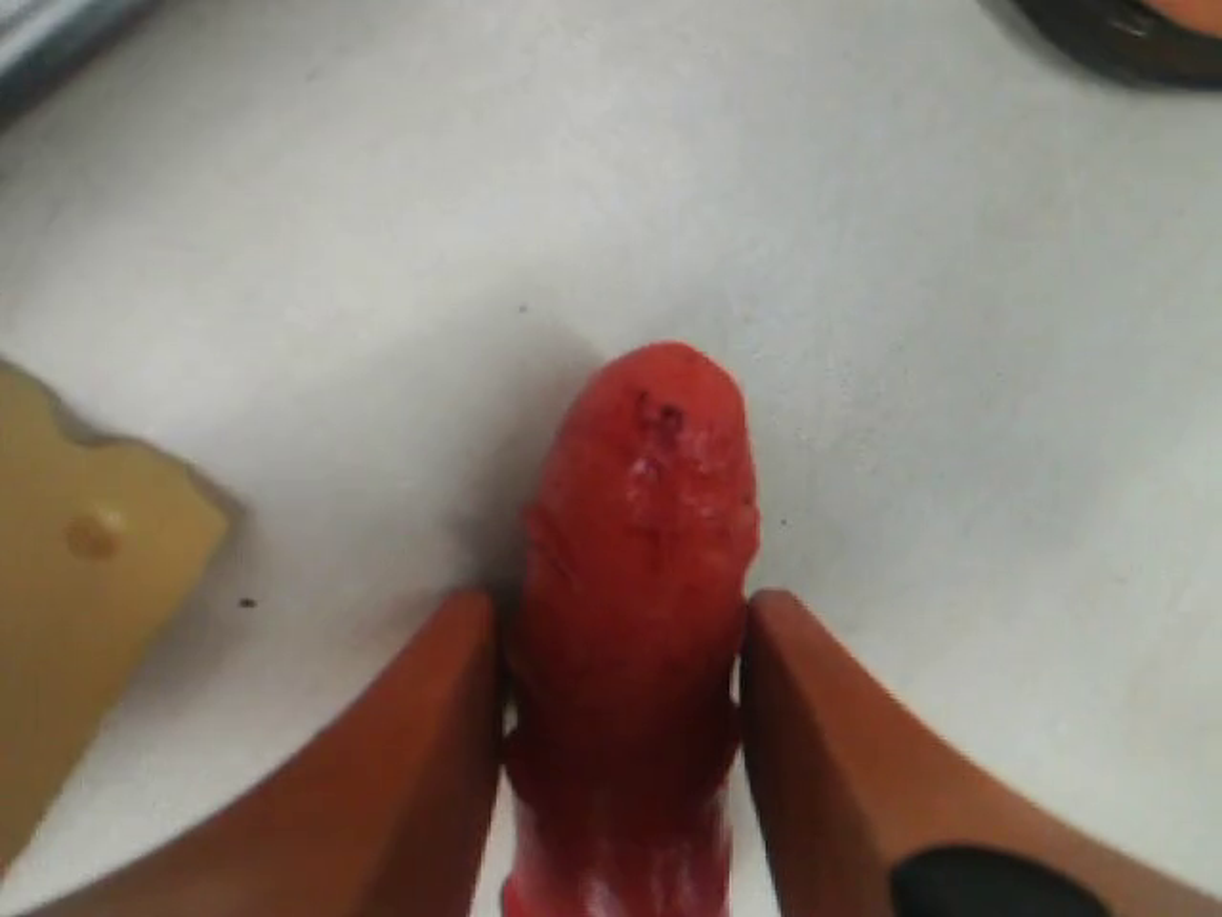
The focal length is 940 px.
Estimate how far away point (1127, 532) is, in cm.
15.0
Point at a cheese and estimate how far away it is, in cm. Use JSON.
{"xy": [77, 554], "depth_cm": 9.5}
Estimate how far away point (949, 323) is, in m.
0.133
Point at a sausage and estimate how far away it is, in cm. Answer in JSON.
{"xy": [640, 480], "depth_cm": 9.6}
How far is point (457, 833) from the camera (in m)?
0.096
